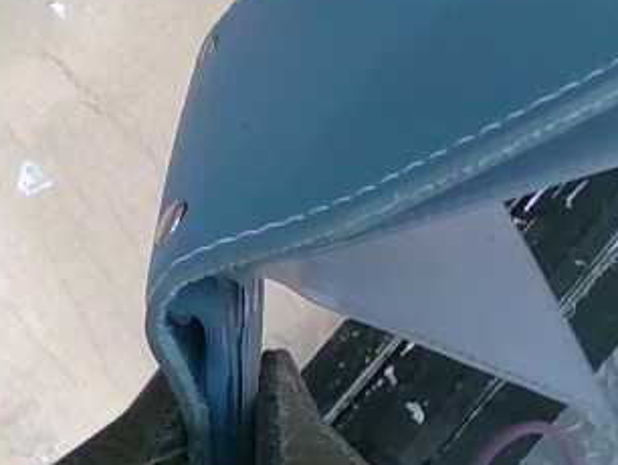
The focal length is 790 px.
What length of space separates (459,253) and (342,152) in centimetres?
3.9

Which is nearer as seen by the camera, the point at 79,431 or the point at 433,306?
the point at 433,306

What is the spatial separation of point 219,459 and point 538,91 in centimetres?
5.5

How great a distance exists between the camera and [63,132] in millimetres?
391

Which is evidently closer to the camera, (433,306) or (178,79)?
(433,306)

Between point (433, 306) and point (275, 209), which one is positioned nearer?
point (275, 209)

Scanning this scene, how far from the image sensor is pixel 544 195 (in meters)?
0.475

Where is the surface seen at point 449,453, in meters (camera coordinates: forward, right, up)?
(0.471, 0.083, -0.132)

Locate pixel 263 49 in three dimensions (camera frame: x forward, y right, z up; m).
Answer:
(0.128, -0.008, 0.030)

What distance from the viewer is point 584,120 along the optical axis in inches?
3.64

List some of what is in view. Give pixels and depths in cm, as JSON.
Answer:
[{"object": "small teal-blue soft leather-like wallet", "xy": [471, 31], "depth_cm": 9.9}]

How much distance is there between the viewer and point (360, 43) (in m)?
0.111

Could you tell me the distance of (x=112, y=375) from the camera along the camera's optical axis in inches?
16.24

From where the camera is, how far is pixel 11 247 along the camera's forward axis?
390 millimetres

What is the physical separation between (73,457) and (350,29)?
0.070 m

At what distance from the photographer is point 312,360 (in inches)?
17.61

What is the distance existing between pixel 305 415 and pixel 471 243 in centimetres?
4.1

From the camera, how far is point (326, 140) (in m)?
0.099
